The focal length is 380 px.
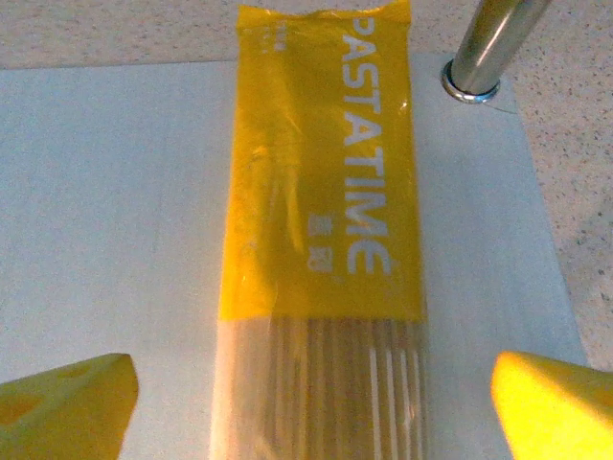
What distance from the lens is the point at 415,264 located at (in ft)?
0.47

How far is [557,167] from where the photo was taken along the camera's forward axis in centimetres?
25.3

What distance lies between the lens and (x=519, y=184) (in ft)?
0.57

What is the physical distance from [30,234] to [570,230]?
30.3 centimetres

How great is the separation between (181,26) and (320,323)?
0.28 meters

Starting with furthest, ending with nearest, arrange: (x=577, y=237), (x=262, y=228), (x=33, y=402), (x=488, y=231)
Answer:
1. (x=577, y=237)
2. (x=488, y=231)
3. (x=262, y=228)
4. (x=33, y=402)

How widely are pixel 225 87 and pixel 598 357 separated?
25.6 cm

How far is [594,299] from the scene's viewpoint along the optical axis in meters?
0.22

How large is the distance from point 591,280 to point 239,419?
0.22m

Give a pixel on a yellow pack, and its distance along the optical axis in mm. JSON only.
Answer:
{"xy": [321, 192], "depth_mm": 145}

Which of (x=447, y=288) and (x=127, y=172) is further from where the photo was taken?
(x=127, y=172)

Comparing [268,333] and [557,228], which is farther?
[557,228]

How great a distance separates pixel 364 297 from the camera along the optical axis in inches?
5.15

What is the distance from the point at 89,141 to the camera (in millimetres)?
187

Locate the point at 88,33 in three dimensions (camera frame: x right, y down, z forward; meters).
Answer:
(-0.177, -0.162, 0.300)

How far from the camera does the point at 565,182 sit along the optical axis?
249mm

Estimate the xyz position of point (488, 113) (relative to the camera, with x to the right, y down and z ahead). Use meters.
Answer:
(0.092, -0.061, 0.189)

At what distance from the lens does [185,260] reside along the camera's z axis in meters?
0.17
